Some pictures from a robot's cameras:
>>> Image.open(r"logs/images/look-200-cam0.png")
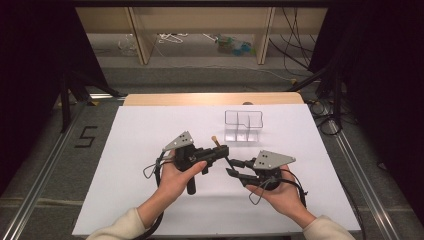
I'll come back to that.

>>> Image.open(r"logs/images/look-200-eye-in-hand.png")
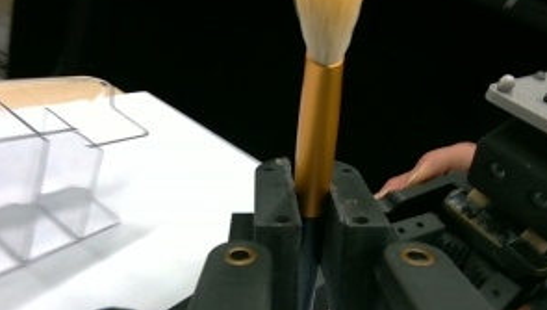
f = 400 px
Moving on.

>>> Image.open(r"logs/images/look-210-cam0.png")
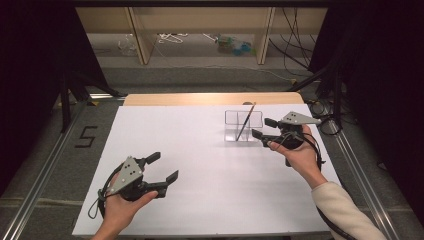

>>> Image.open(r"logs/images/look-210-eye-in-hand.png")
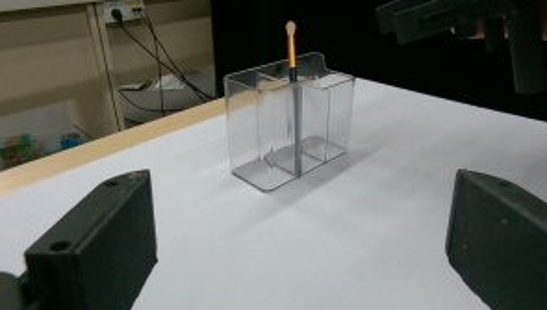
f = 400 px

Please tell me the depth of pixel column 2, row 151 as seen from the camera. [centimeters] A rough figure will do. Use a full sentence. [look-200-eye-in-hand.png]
Measured from the camera, pixel column 2, row 151 is 20 centimetres away.
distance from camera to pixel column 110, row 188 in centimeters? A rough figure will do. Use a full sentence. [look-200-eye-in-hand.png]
Seen from the camera, pixel column 110, row 188 lies at a depth of 29 centimetres.
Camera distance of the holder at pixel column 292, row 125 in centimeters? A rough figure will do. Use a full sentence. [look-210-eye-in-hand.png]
The holder at pixel column 292, row 125 appears at a camera distance of 37 centimetres.
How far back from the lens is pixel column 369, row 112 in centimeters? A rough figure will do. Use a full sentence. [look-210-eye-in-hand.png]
The depth at pixel column 369, row 112 is 56 centimetres.
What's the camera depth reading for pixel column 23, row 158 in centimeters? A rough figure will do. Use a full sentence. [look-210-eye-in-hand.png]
The camera sees pixel column 23, row 158 at a depth of 174 centimetres.
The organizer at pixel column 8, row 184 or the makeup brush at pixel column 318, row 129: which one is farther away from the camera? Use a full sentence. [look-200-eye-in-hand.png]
Of the organizer at pixel column 8, row 184 and the makeup brush at pixel column 318, row 129, the more distant from the viewpoint is the organizer.
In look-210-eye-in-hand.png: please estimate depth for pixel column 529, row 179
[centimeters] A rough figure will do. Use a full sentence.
In camera coordinates, pixel column 529, row 179 has a depth of 40 centimetres.
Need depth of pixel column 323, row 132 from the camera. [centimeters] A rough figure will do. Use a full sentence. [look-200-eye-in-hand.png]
The depth at pixel column 323, row 132 is 8 centimetres.
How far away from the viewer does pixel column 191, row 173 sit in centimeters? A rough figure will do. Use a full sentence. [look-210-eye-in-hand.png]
The range from the camera to pixel column 191, row 173 is 41 centimetres.
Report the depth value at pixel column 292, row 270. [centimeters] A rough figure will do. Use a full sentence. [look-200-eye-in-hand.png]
The z-distance from the camera to pixel column 292, row 270 is 7 centimetres.
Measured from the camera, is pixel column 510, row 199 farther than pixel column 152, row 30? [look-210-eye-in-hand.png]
no
